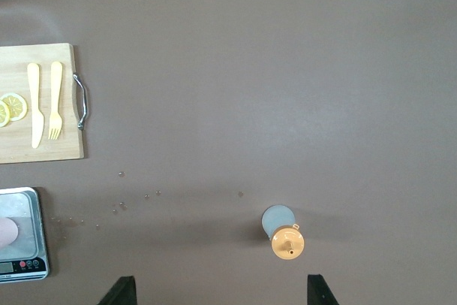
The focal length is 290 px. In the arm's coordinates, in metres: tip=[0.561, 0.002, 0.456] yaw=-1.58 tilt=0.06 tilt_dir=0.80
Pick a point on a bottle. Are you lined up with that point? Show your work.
Bottle: at (284, 232)
Going straight down, the gripper lands at: (244, 185)
Offset right in the picture: about 0.068 m
Offset up in the picture: about -0.056 m
Picture right, in the arm's axes = (cos(yaw), sin(yaw)) = (cos(-1.58), sin(-1.58)) = (-0.009, -1.000)
Picture up, in the arm's axes = (-sin(yaw), cos(yaw)) = (1.000, -0.009)
Move = offset right * picture right + offset up * picture up = 0.068 * (-0.009, -1.000) + (-0.056) * (1.000, -0.009) = (-0.057, -0.067) m
New position = tip + move = (0.561, 0.002) + (-0.057, -0.067) = (0.504, -0.065) m
Distance to move = sqrt((-0.057)^2 + (-0.067)^2) = 0.088 m
Lined up (within 0.02 m)? 0.088 >= 0.02, so no
